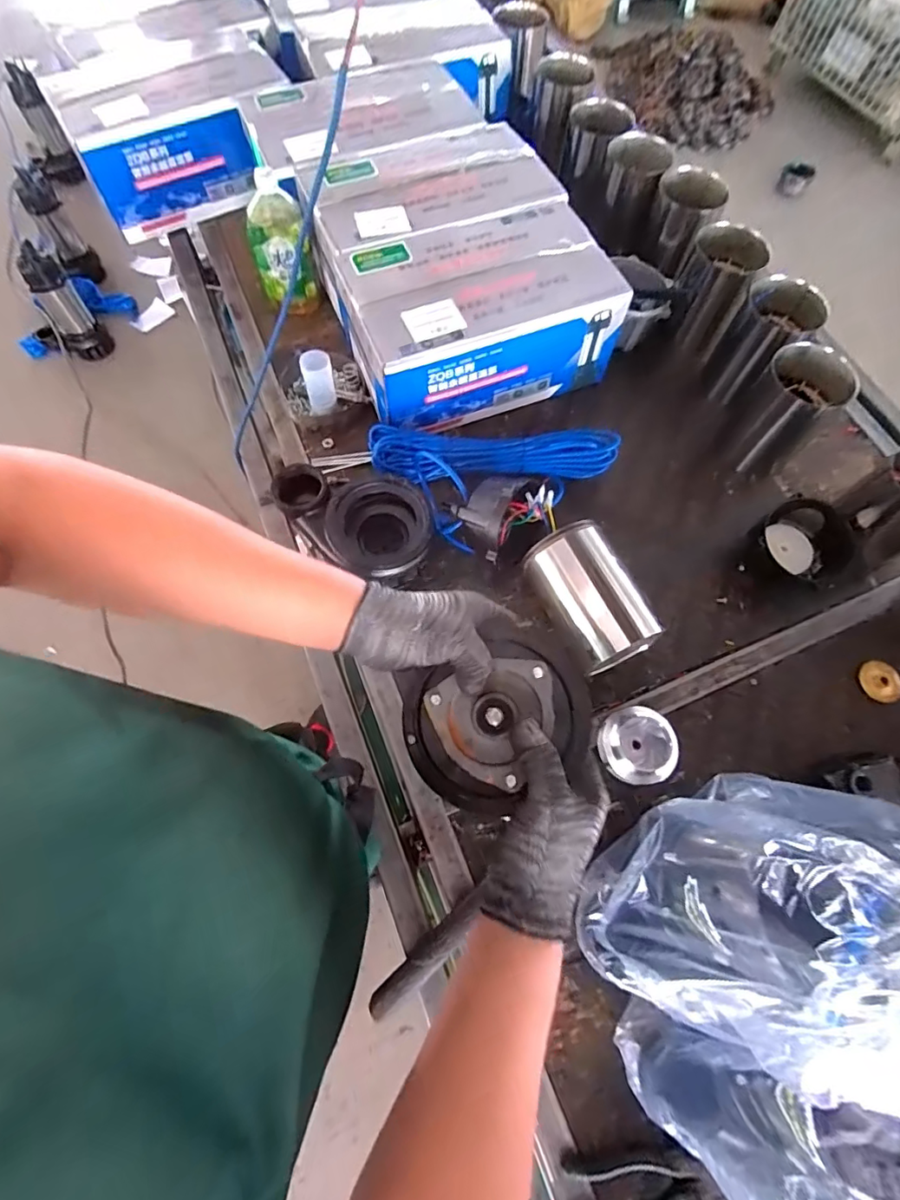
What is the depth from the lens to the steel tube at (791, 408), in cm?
81.2
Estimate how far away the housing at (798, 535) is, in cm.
77.1
